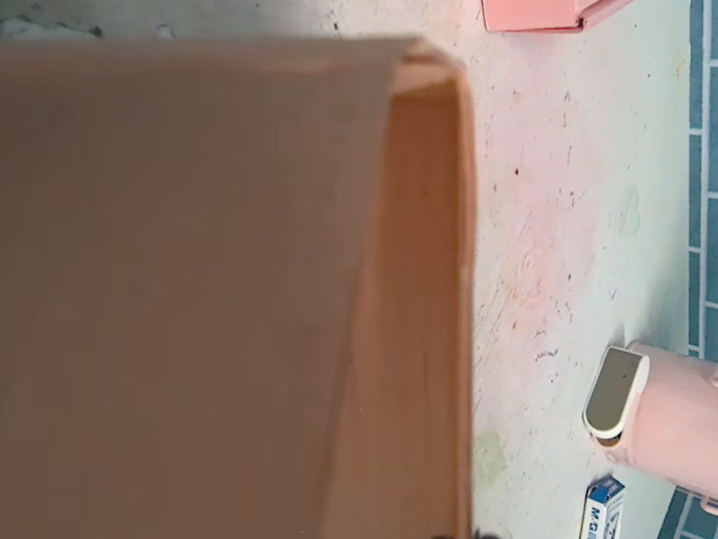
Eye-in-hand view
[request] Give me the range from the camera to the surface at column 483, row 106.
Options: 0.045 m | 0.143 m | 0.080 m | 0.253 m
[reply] 0.253 m
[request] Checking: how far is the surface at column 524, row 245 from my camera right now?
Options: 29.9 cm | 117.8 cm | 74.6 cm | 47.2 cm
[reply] 29.9 cm
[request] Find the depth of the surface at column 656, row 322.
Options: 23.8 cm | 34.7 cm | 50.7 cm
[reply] 50.7 cm
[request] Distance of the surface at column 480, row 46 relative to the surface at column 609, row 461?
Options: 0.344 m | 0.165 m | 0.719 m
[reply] 0.344 m
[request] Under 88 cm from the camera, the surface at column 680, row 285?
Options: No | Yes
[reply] Yes
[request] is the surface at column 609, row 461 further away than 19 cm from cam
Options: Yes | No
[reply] Yes
